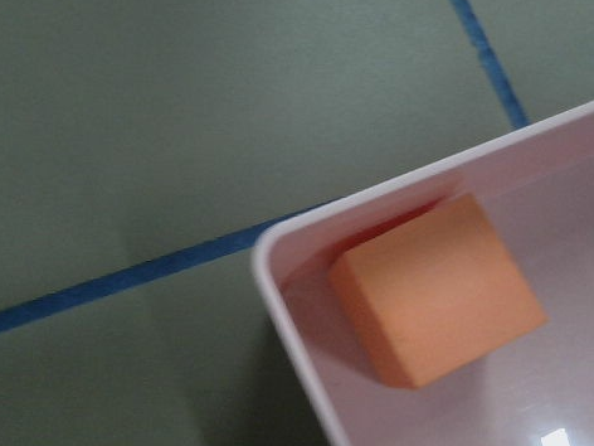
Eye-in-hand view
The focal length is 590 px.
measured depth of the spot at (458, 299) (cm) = 24
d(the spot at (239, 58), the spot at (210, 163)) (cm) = 6
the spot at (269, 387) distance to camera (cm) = 28
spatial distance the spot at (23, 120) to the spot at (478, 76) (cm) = 25
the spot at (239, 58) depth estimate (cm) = 32
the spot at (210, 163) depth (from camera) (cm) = 31
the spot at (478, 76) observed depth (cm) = 33
